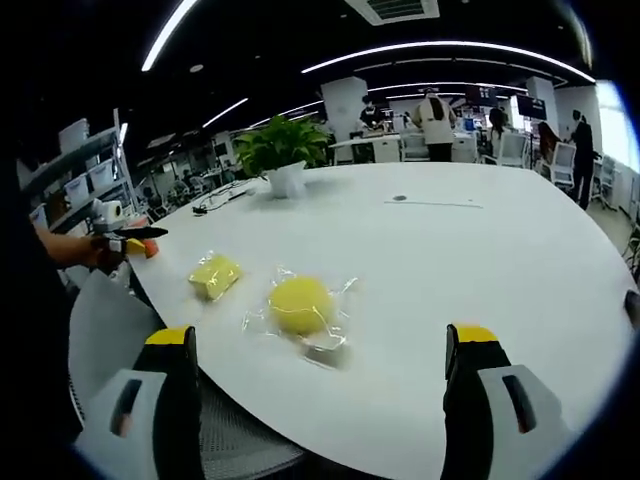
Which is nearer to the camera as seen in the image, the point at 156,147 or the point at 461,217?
the point at 461,217

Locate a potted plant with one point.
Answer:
[283, 150]

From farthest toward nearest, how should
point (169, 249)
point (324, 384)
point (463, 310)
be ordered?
point (169, 249), point (463, 310), point (324, 384)

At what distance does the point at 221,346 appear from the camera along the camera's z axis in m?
0.243

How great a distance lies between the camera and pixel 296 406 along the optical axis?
0.522 feet

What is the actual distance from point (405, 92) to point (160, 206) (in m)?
7.375

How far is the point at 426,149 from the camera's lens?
2.582 metres

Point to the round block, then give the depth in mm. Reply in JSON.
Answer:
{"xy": [298, 303], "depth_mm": 246}

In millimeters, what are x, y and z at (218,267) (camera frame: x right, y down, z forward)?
(-196, 60, 365)

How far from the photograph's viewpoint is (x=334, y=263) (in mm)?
372

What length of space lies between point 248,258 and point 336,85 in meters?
5.661

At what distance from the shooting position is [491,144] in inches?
67.05

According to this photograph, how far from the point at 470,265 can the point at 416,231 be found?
147 millimetres

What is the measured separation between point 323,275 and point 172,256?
56.2cm

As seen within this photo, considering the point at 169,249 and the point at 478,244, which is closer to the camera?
the point at 478,244

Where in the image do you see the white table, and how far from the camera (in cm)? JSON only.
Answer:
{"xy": [480, 260], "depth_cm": 27.3}

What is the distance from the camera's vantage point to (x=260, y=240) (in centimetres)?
53.0

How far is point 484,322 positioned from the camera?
0.594 ft

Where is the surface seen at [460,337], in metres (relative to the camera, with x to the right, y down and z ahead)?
(0.066, 0.048, 0.075)

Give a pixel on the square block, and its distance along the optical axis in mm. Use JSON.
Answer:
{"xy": [215, 274], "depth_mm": 348}

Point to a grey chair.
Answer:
(110, 330)

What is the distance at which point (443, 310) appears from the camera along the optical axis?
0.222 meters
